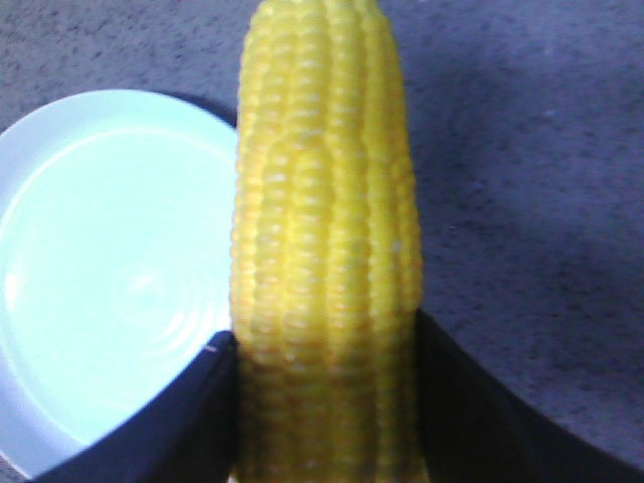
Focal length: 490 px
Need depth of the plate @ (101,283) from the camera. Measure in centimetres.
I'd say 24.0 centimetres.
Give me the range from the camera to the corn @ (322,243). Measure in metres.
It's 0.100 metres away.
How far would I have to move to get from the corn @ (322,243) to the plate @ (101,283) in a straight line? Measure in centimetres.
Looks like 17.7 centimetres.
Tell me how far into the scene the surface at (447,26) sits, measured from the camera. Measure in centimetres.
About 21.7 centimetres.
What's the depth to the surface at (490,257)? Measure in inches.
The depth is 8.2 inches.
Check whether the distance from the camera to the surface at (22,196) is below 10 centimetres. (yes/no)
No.
